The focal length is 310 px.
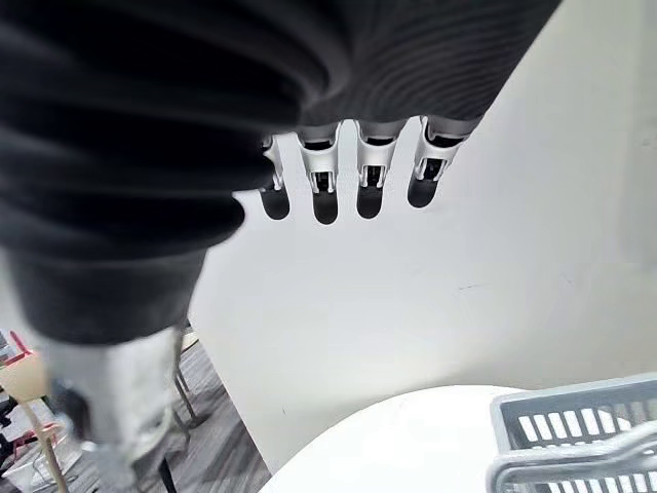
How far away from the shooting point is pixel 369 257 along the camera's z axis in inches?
21.01

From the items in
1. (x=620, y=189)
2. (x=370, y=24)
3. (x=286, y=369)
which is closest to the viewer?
(x=370, y=24)

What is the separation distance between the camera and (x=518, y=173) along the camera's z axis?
45.9 cm

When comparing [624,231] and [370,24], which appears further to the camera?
[624,231]

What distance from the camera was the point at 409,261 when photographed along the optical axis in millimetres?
526

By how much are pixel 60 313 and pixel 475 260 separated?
541 millimetres

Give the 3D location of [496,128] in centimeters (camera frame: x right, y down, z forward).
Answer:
(25.3, -18.6, 44.5)

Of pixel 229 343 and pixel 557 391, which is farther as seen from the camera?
pixel 229 343

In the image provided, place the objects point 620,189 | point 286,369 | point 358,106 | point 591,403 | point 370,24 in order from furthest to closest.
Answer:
point 286,369 → point 620,189 → point 591,403 → point 358,106 → point 370,24

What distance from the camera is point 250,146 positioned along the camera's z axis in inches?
2.43

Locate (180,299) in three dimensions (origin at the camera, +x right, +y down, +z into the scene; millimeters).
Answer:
(-32, 9, 72)

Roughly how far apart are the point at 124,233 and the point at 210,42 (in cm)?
3.5

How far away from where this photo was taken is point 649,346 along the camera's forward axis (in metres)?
0.494

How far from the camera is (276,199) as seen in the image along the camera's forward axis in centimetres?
17.7

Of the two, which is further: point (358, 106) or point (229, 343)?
point (229, 343)

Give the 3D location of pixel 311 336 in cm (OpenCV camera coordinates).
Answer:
(-1.7, 15.0, 59.7)

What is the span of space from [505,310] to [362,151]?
489 mm

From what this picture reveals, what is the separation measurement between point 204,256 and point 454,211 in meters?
0.489

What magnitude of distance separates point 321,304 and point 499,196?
34.0 cm

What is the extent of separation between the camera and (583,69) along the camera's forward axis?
0.403 m

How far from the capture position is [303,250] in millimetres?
547

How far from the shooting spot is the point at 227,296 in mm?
600

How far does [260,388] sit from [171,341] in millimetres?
641
